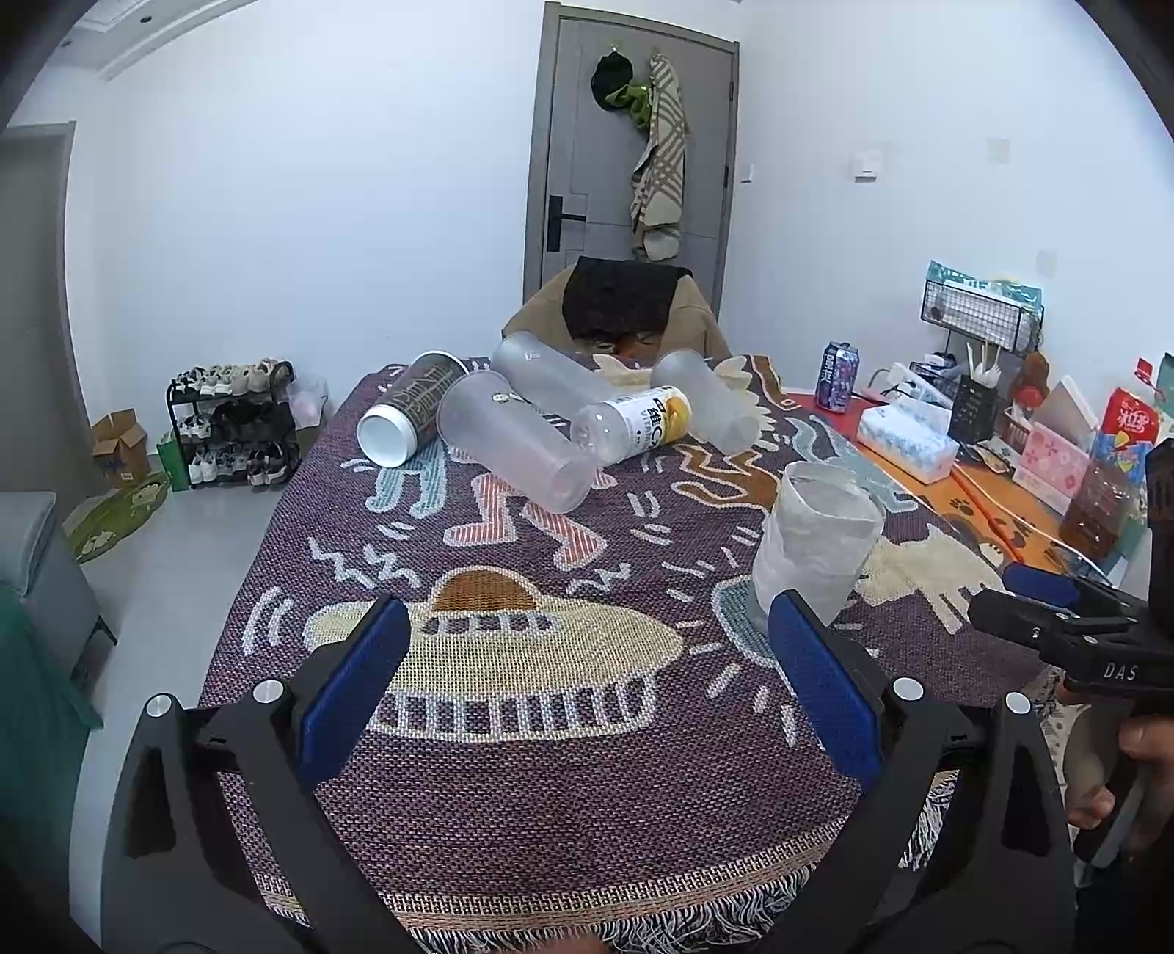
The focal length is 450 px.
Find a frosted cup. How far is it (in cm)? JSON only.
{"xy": [483, 419], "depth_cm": 39.6}
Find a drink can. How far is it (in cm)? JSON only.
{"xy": [841, 359], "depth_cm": 64.6}
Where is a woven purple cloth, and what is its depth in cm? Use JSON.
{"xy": [585, 743], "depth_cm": 20.2}
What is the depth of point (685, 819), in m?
0.163
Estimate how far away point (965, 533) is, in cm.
39.1
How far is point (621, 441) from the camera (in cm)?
43.4
